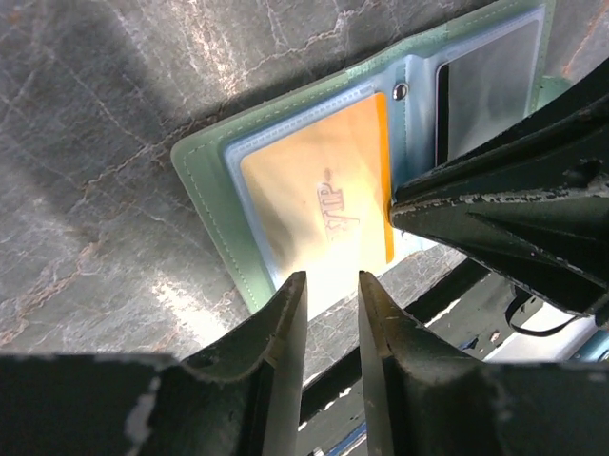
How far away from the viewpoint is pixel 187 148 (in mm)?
121

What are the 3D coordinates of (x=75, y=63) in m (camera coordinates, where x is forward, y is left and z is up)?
(0.099, 0.053, 0.038)

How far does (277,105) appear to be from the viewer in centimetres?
12.7

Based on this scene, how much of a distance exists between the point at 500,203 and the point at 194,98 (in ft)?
0.33

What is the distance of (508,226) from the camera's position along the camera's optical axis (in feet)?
0.45

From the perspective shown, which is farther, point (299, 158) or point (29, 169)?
point (299, 158)

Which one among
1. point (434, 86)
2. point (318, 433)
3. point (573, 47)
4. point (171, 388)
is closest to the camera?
point (171, 388)

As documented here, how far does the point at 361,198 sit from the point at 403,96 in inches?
1.59

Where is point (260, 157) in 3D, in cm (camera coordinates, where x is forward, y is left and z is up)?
(13.0, 1.3, 2.2)

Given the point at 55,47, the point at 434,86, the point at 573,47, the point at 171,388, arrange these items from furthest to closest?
the point at 573,47
the point at 434,86
the point at 55,47
the point at 171,388

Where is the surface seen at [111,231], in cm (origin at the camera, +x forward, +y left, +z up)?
(12.5, 5.6, -0.1)

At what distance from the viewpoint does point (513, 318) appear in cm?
31.2

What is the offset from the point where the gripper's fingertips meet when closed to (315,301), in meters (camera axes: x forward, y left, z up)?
(0.034, 0.005, -0.014)

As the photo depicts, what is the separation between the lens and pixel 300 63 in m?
0.12

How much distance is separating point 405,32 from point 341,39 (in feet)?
0.09

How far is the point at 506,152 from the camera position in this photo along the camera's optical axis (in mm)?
127

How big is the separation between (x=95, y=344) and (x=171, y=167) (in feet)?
0.22

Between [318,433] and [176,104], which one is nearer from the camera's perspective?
[176,104]

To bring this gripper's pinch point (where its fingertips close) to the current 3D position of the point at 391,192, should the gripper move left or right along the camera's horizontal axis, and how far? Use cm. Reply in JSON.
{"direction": "right", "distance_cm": 2.5}

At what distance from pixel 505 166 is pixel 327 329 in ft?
0.39

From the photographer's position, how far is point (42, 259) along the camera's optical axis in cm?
12.0

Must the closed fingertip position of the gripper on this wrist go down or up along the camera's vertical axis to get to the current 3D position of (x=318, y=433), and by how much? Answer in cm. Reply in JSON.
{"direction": "down", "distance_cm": 11.4}

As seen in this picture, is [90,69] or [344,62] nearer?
[90,69]

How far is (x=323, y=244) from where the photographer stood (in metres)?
0.16

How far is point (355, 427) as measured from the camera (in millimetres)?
288

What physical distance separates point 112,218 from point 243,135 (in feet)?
0.15

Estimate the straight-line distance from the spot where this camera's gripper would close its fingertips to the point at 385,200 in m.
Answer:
0.04
